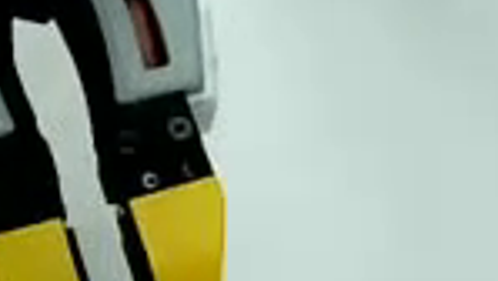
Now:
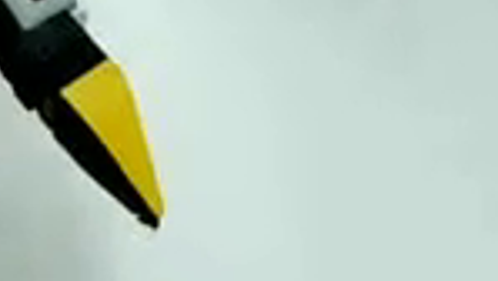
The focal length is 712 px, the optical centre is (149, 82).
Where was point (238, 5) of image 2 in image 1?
[333, 15]
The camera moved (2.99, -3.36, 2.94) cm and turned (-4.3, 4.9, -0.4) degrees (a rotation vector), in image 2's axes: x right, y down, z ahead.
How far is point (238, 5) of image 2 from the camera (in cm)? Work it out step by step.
Match in image 1: (333, 15)
Lens distortion: small
Corrected for the turn = (333, 15) rotated by (4.3, -4.9, 0.4) degrees = (271, -37)
Shift in y = -37 - 5 = -42 px
Pixels from centre = -37 - 82 = -119 px
Depth = (focal length * move down - pixels from centre * move ahead) / shift = (712 * (-3.36) - (-119) * 2.94) / (-42) = (-2392.32 - (-349.86)) / (-42) = -2042.46 / (-42) = 48.6 cm
